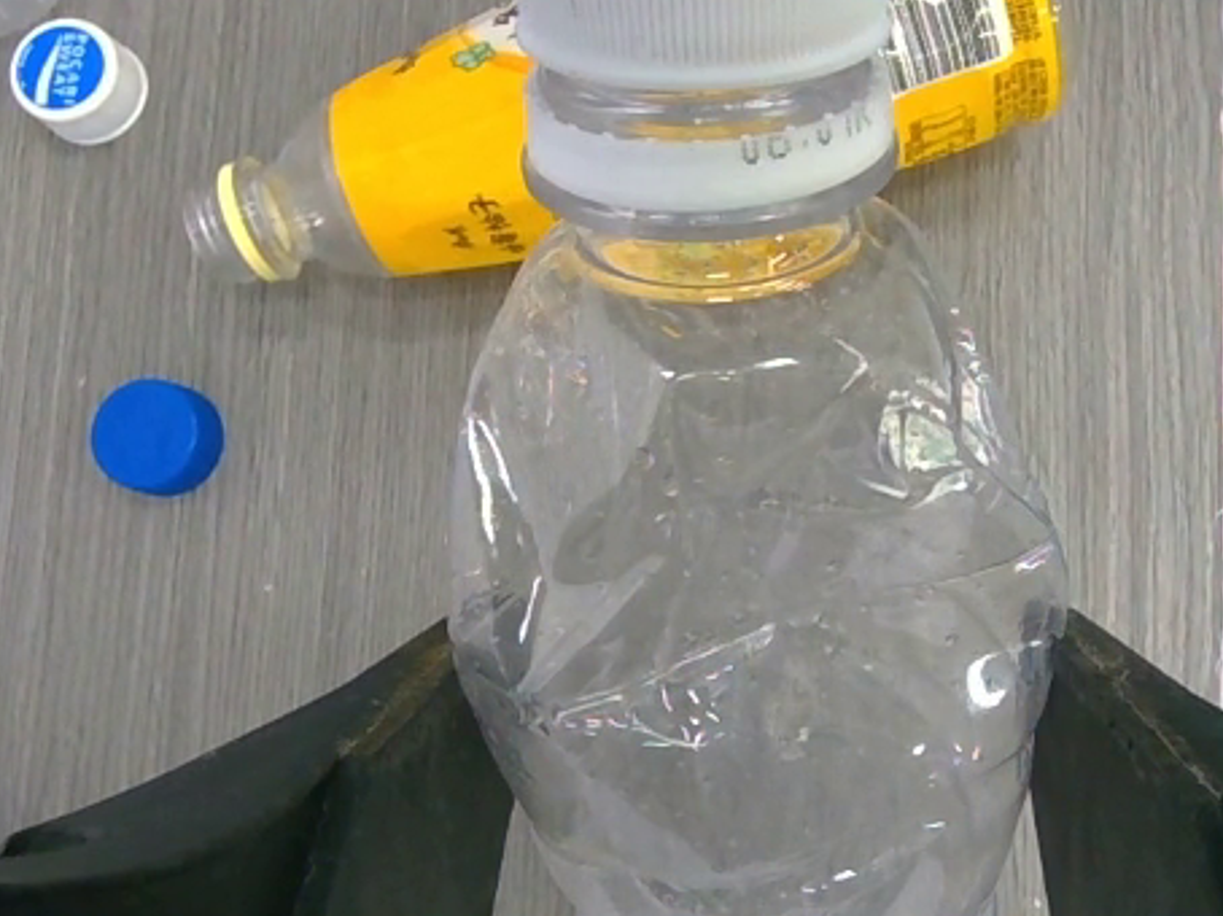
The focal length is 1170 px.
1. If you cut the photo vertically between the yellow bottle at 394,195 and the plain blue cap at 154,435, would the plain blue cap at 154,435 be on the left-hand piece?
yes
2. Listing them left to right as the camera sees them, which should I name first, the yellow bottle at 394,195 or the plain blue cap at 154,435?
the plain blue cap
